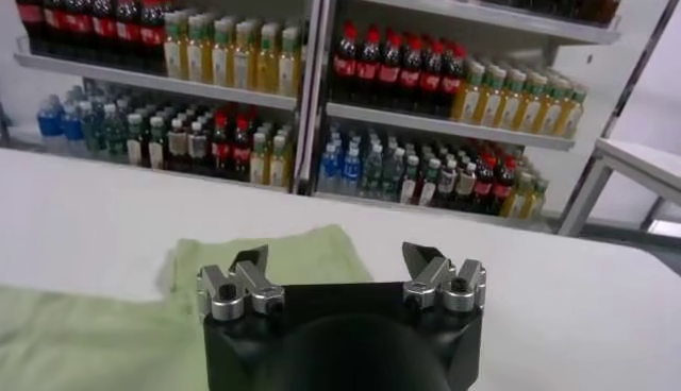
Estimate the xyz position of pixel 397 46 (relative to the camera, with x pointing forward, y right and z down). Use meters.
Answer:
(1.121, 0.168, -0.490)

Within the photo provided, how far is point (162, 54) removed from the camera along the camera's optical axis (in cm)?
113.2

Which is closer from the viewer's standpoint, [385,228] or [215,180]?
[385,228]

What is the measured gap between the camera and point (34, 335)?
0.217 metres

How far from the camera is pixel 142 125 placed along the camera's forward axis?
1.211 meters

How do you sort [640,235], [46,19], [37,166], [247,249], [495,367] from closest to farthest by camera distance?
1. [495,367]
2. [247,249]
3. [37,166]
4. [46,19]
5. [640,235]

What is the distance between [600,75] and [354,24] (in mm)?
869

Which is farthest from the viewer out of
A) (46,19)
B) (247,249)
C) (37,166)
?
(46,19)

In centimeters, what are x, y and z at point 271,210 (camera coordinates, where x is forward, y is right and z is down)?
(38.8, -8.0, 1.2)

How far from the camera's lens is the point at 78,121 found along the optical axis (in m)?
1.176

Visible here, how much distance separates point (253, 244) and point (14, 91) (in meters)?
1.539

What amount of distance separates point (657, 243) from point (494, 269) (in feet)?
8.396

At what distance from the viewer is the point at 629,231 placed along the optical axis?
2145mm

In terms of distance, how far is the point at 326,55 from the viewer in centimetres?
102.5

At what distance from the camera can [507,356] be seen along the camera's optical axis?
0.872ft

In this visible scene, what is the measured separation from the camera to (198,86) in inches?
44.10

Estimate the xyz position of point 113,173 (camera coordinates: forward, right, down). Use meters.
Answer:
(0.399, -0.264, -0.030)

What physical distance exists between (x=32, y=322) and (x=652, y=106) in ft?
7.945

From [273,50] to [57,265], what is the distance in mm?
1008

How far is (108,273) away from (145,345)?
0.081 metres

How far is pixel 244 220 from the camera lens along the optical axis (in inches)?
14.27

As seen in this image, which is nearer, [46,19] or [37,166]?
[37,166]

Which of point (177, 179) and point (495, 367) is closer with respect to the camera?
point (495, 367)
